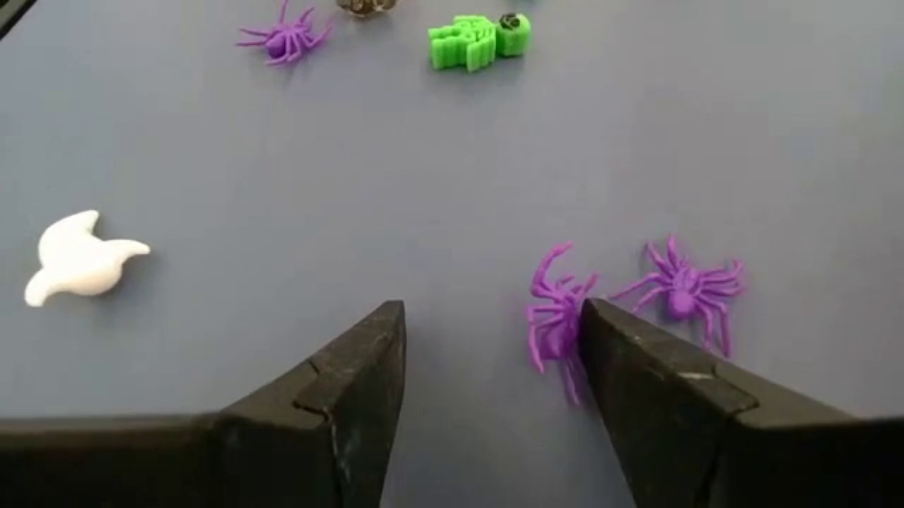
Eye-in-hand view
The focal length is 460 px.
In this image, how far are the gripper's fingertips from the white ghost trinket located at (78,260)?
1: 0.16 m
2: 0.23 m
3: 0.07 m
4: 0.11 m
4
